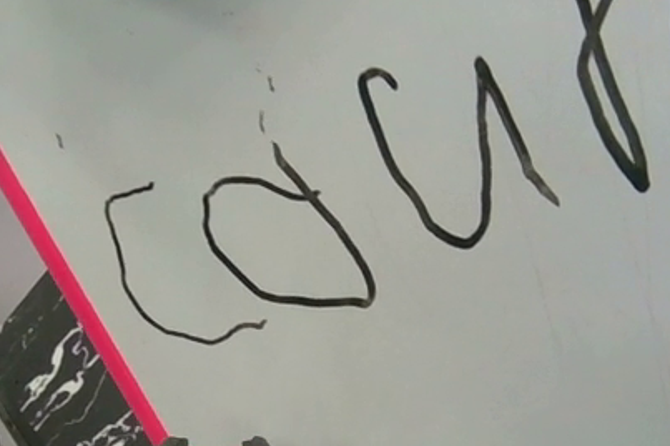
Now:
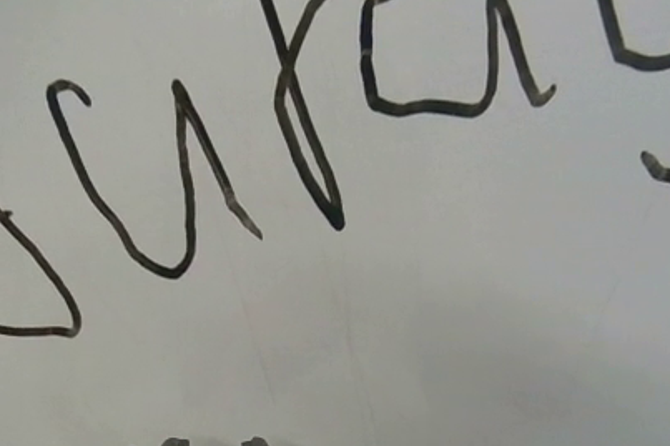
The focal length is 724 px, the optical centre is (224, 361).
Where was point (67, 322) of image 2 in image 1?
[362, 292]
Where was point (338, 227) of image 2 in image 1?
[641, 188]
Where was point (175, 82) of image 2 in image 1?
[478, 59]
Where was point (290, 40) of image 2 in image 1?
[596, 6]
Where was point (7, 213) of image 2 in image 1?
[316, 193]
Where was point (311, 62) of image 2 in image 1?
[618, 24]
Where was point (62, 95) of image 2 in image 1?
[372, 82]
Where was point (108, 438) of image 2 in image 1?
[388, 404]
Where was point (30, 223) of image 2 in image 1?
[336, 201]
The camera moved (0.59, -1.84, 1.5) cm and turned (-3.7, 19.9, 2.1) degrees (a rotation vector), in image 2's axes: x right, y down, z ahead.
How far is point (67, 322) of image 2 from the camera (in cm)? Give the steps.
Same point in image 1: (362, 292)
Lens distortion: small
Without the rotation = (362, 292) rotated by (3.7, -19.9, -2.1) degrees = (104, 244)
Shift in y = 244 − 322 = -78 px
Pixels from centre = 244 − 361 = -117 px
Depth = (focal length × move down − pixels from centre × move ahead) ÷ shift = (724 × (-1.84) − (-117) × 1.5) ÷ (-78) = (-1332.16 − (-175.5)) ÷ (-78) = -1156.66 ÷ (-78) = 14.8 cm
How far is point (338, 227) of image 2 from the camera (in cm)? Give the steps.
Same point in image 1: (641, 188)
Lens distortion: small
Without the rotation = (641, 188) rotated by (3.7, -19.9, -2.1) degrees = (350, 152)
Shift in y = 152 − 227 = -75 px
Pixels from centre = 152 − 361 = -209 px
Depth = (focal length × move down − pixels from centre × move ahead) ÷ shift = (724 × (-1.84) − (-209) × 1.5) ÷ (-75) = (-1332.16 − (-313.5)) ÷ (-75) = -1018.66 ÷ (-75) = 13.6 cm
